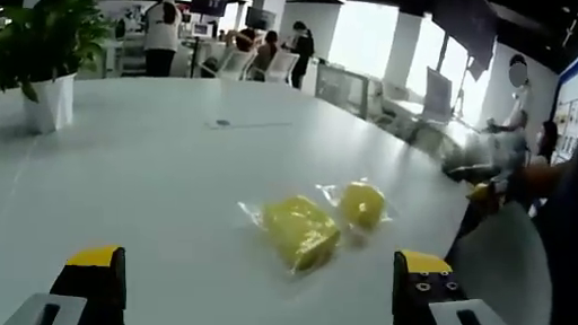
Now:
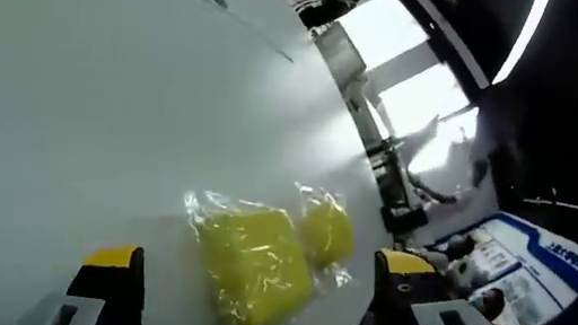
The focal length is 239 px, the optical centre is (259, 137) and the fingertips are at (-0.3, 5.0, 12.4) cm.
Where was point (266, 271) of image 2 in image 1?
[308, 231]
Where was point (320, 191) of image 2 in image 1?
[345, 184]
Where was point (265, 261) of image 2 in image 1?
[304, 226]
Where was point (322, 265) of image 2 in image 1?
[365, 223]
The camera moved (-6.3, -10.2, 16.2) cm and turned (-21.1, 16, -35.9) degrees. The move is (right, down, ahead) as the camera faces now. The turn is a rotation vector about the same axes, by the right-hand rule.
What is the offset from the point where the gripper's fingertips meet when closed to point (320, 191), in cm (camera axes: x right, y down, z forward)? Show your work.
In image 1: (345, 184)
Lens distortion: too large to triangulate
Depth ≈ 35.7 cm
Right of the camera ≈ 9.3 cm
Down from the camera ≈ 8.4 cm
From the fingertips = (right, down, depth) − fingertips = (9.3, 8.4, 35.7) − (-0.3, 5.0, 12.4) = (9.6, 3.4, 23.3) cm
If I closed now, would that point be between the fingertips? no
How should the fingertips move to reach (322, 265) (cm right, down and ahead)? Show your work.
In image 1: (365, 223)
Lens distortion: large, but it mostly cancels out here
Corrected for the turn = (365, 223) rotated by (21.1, -16, 35.9) degrees = (255, 154)
Disparity in y = 154 − 265 = -111 px
Pixels from centre = 154 − 137 = 17 px
Depth = (focal length × move down − pixels from centre × move ahead) ÷ disparity = (239 × (-10.2) − 17 × 16.2) ÷ (-111) = (-2437.8 − 275.4) ÷ (-111) = -2713.2 ÷ (-111) = 24.4 cm
Right of the camera ≈ 7.3 cm
Down from the camera ≈ 15.0 cm
From the fingertips = (right, down, depth) − fingertips = (7.3, 15.0, 24.4) − (-0.3, 5.0, 12.4) = (7.6, 10.0, 12.0) cm
If I closed now, would that point be between the fingertips? no
